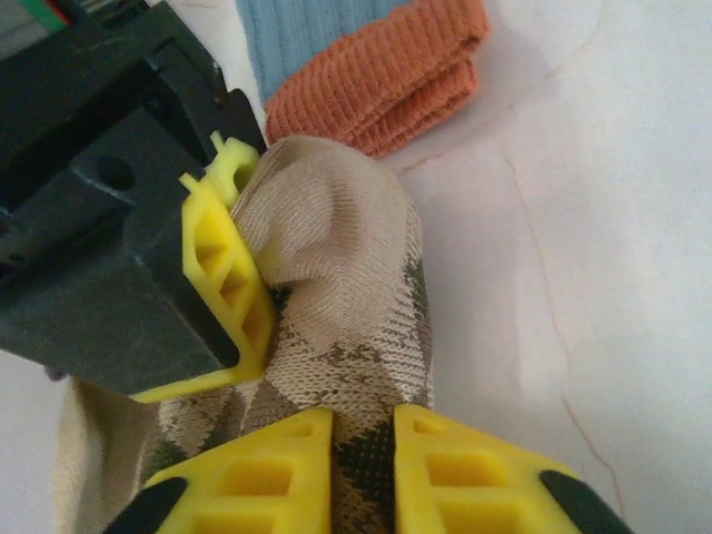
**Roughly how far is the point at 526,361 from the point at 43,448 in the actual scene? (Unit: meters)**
About 0.206 m

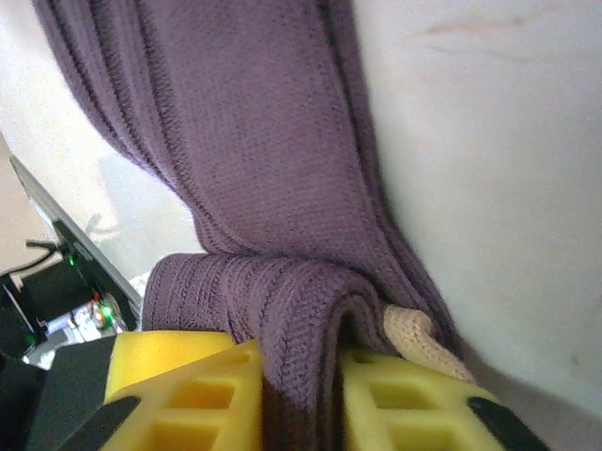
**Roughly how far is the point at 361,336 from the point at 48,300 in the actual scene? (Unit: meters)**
About 0.423 m

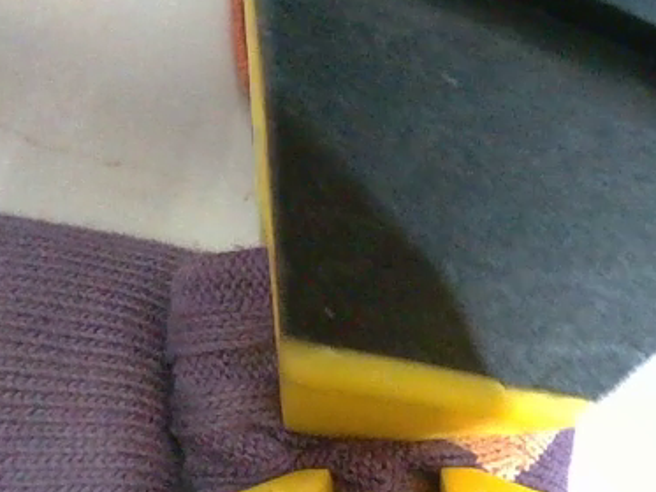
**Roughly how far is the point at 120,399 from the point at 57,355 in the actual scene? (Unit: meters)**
About 0.011 m

